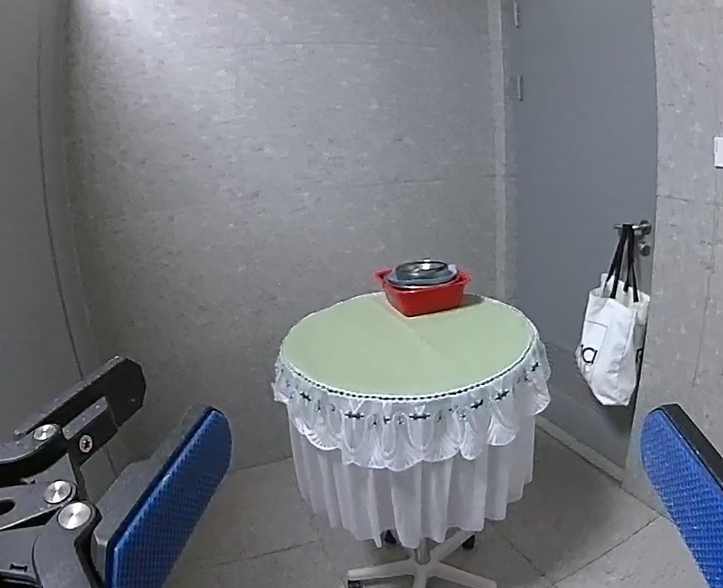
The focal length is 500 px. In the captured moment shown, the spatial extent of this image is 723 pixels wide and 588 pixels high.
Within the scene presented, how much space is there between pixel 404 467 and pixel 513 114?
67.65 inches

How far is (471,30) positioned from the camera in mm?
1952

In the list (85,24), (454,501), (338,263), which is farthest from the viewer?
(338,263)

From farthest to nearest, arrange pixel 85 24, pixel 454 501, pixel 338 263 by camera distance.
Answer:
pixel 338 263 → pixel 85 24 → pixel 454 501

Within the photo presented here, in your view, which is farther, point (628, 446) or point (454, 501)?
point (628, 446)

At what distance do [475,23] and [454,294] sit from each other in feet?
4.615

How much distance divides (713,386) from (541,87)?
1.355 metres

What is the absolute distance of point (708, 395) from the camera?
4.201 ft

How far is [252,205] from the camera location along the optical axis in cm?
185.8

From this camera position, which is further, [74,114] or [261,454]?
[261,454]

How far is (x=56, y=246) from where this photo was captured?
55.83 inches

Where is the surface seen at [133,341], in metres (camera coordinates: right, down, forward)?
(-0.911, 0.195, 1.837)

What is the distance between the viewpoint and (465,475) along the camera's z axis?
3.142 feet

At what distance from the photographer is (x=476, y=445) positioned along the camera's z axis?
3.016ft

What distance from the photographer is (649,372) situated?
1517mm

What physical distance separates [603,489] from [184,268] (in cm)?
186.1

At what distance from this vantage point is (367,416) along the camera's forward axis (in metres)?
0.924

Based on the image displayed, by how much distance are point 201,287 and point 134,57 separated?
0.913m

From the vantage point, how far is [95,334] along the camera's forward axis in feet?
5.795

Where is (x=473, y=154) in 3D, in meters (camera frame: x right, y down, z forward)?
(0.491, -0.621, 2.126)

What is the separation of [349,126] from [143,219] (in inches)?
34.56

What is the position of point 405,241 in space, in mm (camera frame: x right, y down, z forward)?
(188, -225, 2128)

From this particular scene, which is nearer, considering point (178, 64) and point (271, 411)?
point (178, 64)
